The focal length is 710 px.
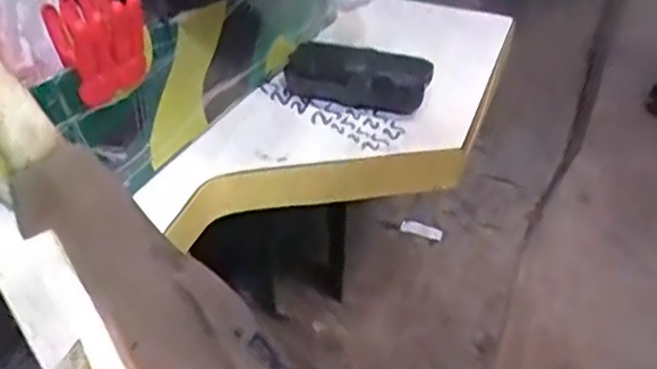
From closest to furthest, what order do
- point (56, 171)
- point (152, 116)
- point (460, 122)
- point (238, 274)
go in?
point (56, 171)
point (152, 116)
point (460, 122)
point (238, 274)

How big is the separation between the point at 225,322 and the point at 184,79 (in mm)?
383

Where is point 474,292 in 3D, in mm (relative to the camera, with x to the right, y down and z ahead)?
(266, 197, 1296)

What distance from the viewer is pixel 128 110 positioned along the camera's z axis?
0.447 m

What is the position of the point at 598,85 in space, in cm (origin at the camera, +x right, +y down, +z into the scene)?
(54.9, -20.1, 144.3)

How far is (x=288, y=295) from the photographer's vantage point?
124.7 cm

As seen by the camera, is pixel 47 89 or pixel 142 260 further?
pixel 47 89

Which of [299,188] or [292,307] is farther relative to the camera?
[292,307]

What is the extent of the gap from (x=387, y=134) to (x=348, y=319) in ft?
2.646

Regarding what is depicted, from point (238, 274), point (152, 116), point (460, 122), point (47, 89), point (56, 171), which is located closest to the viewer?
point (56, 171)

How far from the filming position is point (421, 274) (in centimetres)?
133.1

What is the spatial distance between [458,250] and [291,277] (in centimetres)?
33.4

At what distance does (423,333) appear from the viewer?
1274 millimetres

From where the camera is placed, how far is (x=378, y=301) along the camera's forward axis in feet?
4.304

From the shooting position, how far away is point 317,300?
4.213 ft

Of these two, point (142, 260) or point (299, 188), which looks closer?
point (142, 260)

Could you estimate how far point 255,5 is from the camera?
51.6 centimetres

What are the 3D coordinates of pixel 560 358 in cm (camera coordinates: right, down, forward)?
(41.0, 30.8, 125.6)

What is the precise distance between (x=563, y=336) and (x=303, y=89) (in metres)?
0.889

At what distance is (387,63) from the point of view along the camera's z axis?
21.07 inches

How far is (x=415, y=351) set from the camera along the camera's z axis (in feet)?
4.129

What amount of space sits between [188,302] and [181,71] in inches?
14.90

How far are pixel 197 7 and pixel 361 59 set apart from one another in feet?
0.512
